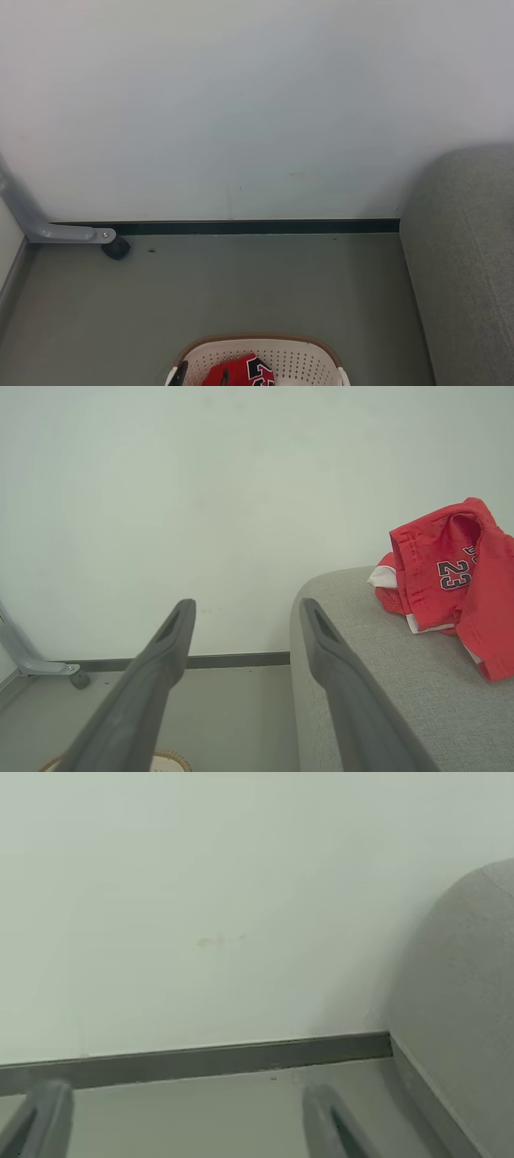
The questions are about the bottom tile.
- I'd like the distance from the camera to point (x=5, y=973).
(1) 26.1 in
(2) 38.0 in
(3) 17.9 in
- 1
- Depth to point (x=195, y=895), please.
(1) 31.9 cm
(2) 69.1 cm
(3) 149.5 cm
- 2
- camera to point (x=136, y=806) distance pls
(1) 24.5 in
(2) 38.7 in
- 1
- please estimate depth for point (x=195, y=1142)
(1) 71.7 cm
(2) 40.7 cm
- 1
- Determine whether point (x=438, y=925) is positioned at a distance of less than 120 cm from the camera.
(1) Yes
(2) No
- 1
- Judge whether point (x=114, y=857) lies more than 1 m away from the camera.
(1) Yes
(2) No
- 2
